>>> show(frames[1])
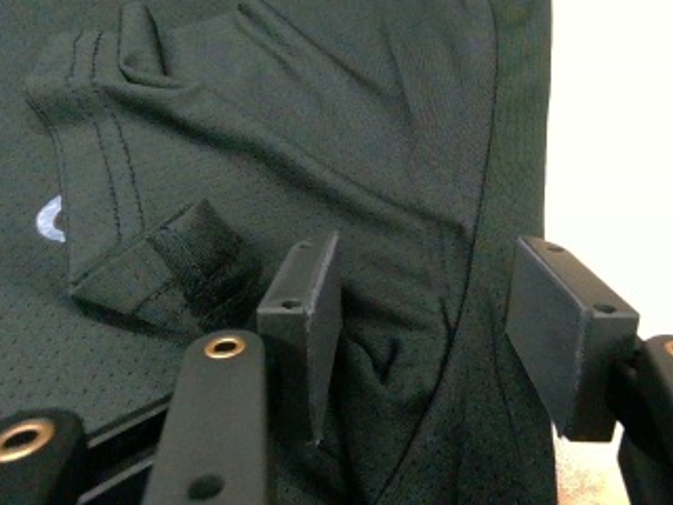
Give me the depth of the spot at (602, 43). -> Estimated at 16.8cm.
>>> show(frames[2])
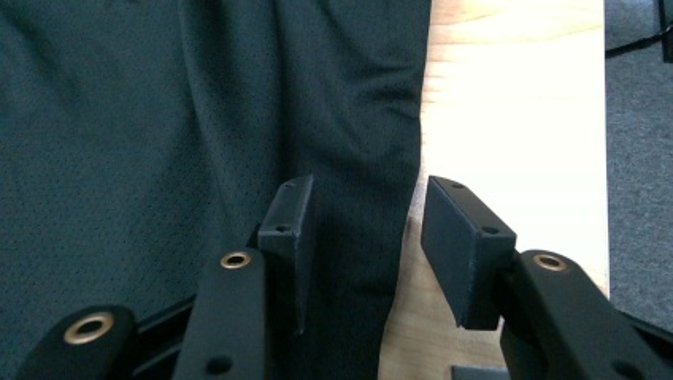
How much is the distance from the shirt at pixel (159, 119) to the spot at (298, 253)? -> Close to 10.9cm.
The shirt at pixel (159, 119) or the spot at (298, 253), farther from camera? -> The shirt at pixel (159, 119), I'd say.
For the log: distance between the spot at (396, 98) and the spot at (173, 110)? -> Approximately 9.4cm.
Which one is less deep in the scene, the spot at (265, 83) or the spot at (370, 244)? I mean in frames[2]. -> Going with the spot at (370, 244).
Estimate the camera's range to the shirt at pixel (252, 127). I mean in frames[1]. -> Maybe 15.3cm.
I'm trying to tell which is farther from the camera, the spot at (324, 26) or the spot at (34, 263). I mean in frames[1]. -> The spot at (324, 26) is deeper.
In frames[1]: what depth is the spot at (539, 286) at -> Close to 8.2cm.
